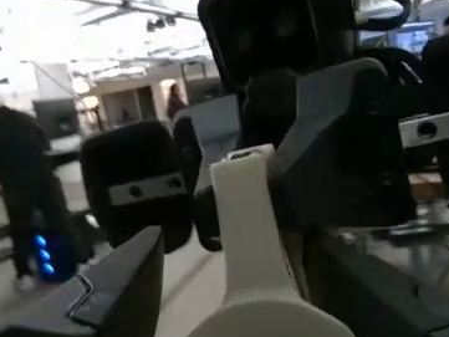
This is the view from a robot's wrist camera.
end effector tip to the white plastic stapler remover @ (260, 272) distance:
2.6 centimeters
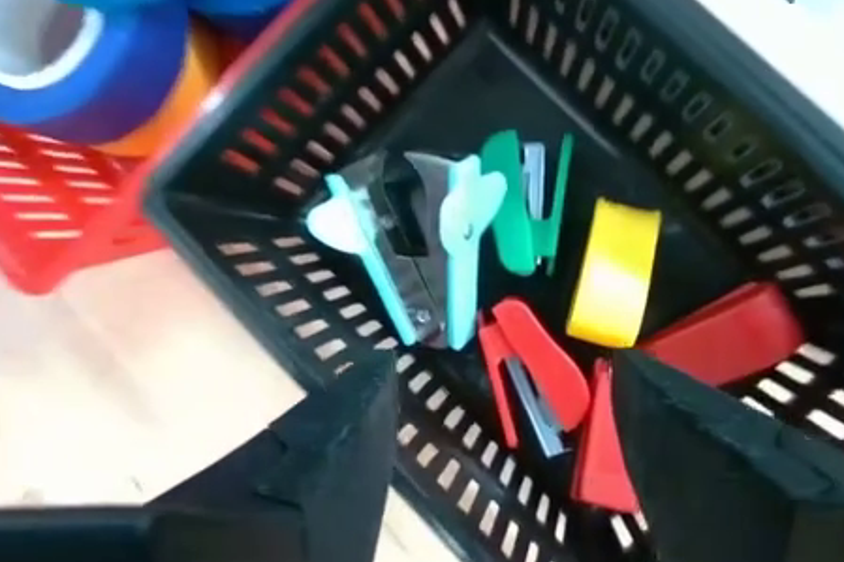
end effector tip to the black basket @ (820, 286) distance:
9.1 centimeters
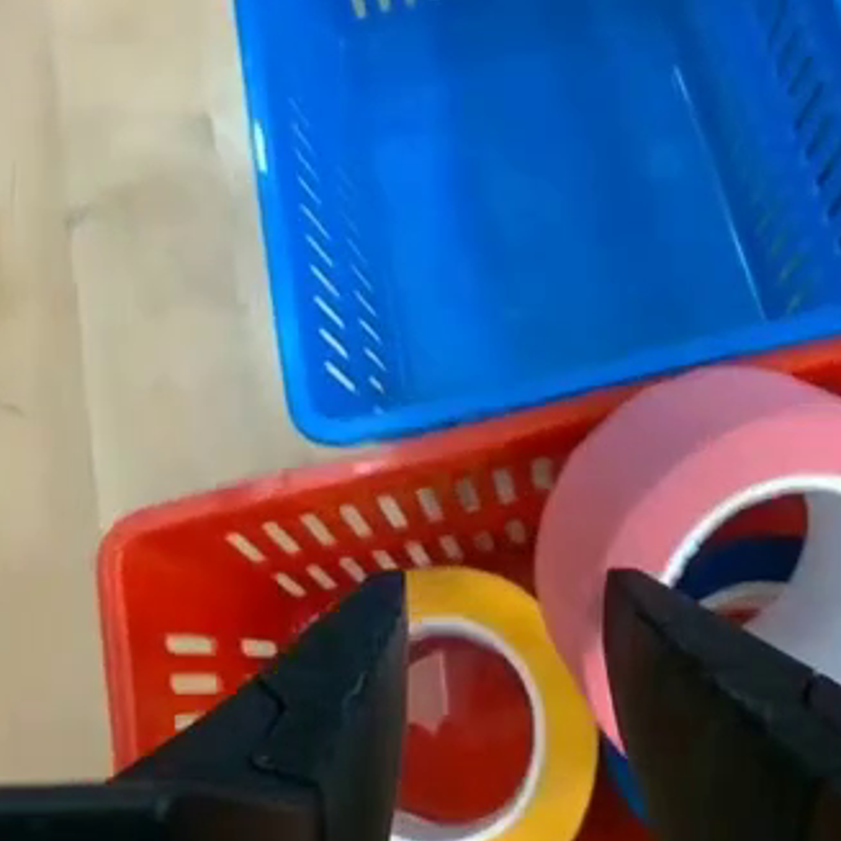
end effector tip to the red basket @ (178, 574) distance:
6.9 centimeters
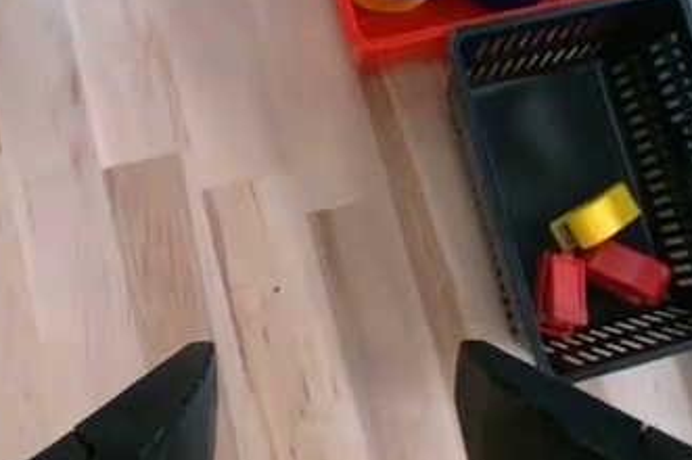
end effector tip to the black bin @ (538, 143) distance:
26.6 centimeters
